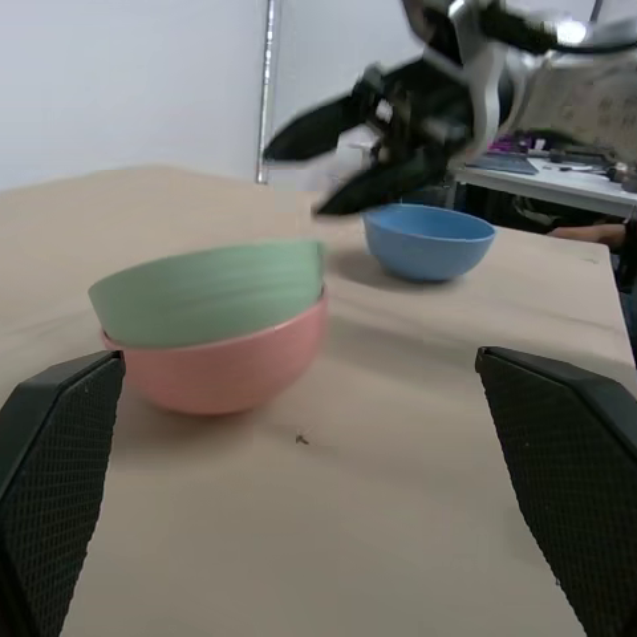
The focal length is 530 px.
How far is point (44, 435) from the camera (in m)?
0.066
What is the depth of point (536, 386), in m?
0.081
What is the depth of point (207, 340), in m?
0.242
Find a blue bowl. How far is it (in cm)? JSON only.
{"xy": [429, 239], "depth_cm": 46.4}
